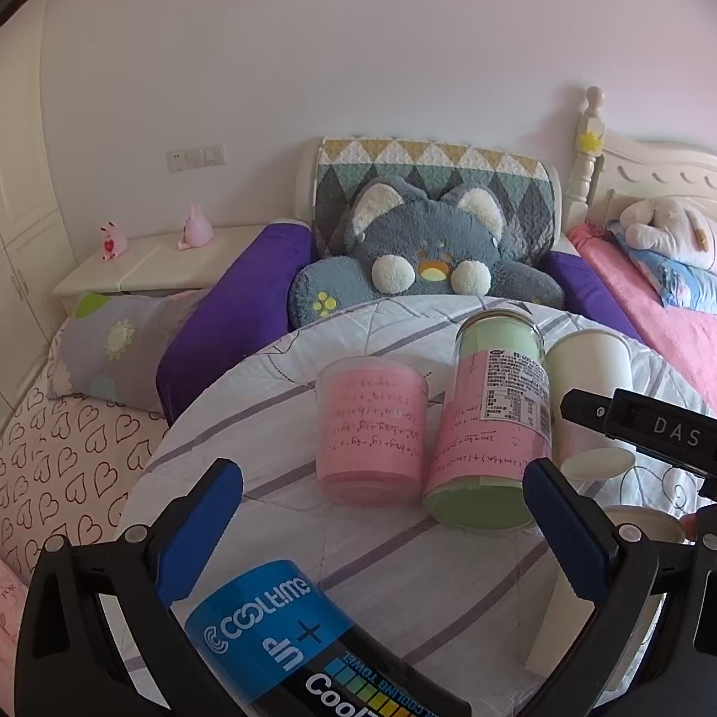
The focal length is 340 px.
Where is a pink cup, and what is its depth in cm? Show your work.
Position in the image: (370, 399)
Edge pixels: (317, 430), (424, 430)
Size in pixels = 424 - 317 = 107 px
Physical size ≈ 5.6 cm
Distance = focal length * physical size / size in pixels = 340 * 5.6 / 107 = 17.8 cm
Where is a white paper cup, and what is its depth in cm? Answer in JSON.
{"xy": [591, 359], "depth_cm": 19.3}
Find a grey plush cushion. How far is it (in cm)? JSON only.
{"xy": [113, 344], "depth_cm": 70.4}
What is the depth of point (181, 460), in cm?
19.6
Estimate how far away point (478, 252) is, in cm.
73.0
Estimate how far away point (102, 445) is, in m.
0.633
